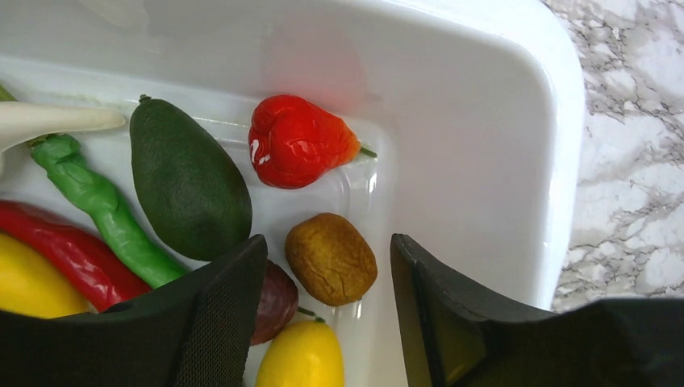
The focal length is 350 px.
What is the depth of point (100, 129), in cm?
20.7
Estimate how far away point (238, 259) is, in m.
0.110
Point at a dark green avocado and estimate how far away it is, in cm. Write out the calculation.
Position in the image: (189, 177)
Opposite edges: (138, 197), (226, 153)
Span in pixels = √((226 − 138)² + (197 − 153)²) = 98 px
True span ≈ 5.3 cm
Distance = focal length × true span ÷ span in pixels = 350 × 5.3 ÷ 98 = 18.9 cm
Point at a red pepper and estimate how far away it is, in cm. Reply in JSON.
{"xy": [298, 141], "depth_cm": 20.0}
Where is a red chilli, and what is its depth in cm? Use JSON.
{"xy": [68, 254], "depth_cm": 19.6}
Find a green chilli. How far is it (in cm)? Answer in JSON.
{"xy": [105, 205], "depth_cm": 20.5}
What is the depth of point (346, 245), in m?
0.226
